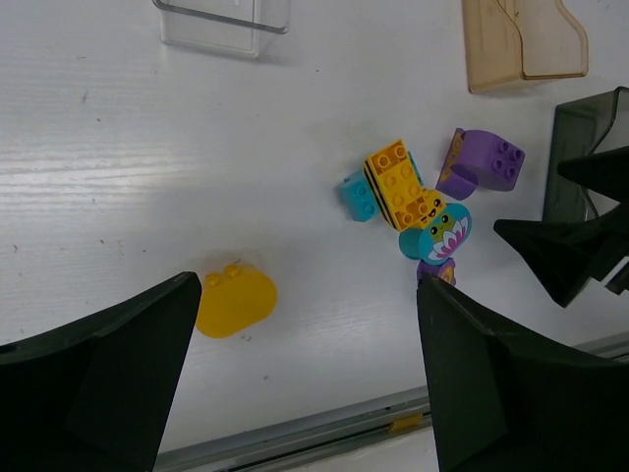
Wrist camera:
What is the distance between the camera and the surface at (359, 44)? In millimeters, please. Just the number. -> 327
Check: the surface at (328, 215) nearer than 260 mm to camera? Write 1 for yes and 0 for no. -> 0
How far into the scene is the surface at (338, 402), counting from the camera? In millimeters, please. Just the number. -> 357
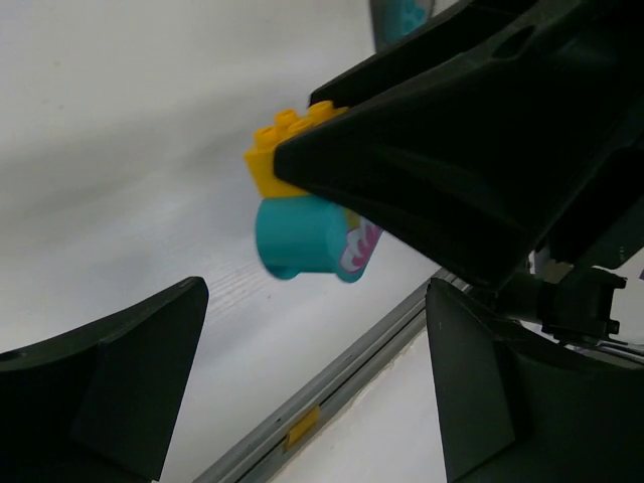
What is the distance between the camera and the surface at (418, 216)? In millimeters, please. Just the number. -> 116
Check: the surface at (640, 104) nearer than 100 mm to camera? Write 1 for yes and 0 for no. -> 1
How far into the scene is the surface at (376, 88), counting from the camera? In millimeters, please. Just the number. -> 140
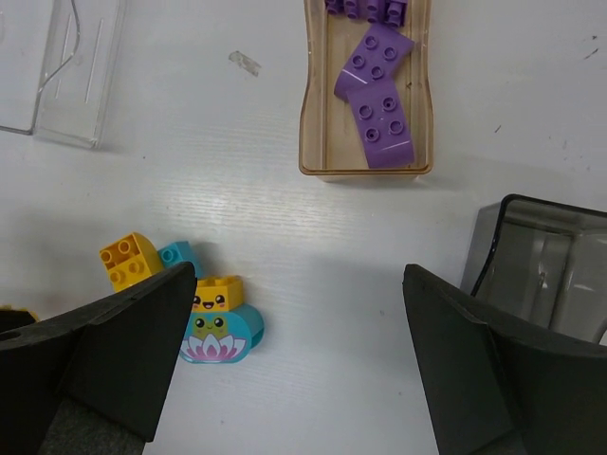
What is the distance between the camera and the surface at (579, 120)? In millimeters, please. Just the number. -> 261
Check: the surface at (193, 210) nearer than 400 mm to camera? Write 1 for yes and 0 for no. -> 1
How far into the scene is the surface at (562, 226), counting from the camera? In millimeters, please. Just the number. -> 259
